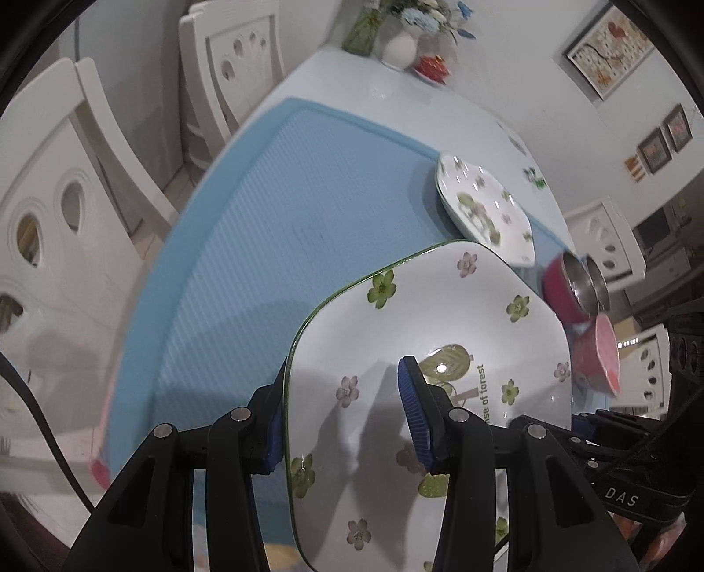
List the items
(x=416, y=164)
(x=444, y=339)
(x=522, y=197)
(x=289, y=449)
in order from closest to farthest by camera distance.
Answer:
(x=289, y=449) → (x=444, y=339) → (x=416, y=164) → (x=522, y=197)

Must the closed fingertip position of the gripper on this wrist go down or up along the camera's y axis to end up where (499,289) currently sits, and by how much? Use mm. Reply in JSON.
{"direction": "up", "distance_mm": 37}

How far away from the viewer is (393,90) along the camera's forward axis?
0.479 metres

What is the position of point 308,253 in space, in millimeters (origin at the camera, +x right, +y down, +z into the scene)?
(-35, -33, 225)

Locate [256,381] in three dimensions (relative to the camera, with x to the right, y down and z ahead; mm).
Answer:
(-64, 61, 171)

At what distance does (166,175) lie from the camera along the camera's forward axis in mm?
928

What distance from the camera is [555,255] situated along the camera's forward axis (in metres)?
0.410

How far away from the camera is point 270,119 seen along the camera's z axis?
283 millimetres

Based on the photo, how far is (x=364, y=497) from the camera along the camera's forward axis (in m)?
0.098

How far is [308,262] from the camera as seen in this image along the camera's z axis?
0.222 metres

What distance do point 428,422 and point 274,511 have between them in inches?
5.89

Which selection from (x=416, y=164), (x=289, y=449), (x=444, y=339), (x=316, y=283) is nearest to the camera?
(x=289, y=449)

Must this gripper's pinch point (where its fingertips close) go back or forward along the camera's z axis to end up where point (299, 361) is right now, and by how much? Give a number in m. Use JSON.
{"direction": "back", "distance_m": 0.038}

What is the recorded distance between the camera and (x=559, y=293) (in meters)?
0.294

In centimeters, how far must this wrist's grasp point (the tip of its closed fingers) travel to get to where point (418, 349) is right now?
3.7

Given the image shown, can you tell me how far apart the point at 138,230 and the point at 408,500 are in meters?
1.239

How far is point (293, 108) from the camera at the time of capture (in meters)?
0.307

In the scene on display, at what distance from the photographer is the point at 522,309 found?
0.147m

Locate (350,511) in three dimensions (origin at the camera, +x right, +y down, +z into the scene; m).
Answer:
(0.000, 0.097, 0.091)

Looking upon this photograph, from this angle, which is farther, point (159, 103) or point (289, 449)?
point (159, 103)

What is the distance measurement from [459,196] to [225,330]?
0.333 meters

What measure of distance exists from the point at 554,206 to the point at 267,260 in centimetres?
76.7

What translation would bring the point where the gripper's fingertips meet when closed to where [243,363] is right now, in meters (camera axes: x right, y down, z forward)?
(-0.073, 0.014, 0.043)

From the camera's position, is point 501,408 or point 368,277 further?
point 501,408

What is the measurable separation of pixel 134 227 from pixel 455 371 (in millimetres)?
1204

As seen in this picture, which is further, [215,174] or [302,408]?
[215,174]

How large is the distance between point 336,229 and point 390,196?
8.8cm
